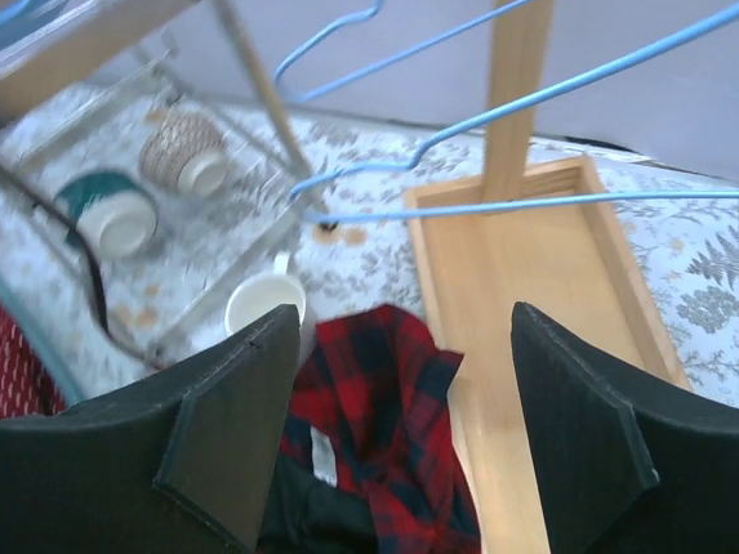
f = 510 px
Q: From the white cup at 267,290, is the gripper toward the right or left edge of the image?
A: Right.
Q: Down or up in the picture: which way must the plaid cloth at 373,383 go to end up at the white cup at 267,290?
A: Up.
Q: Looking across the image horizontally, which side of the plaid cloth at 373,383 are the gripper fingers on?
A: Right.
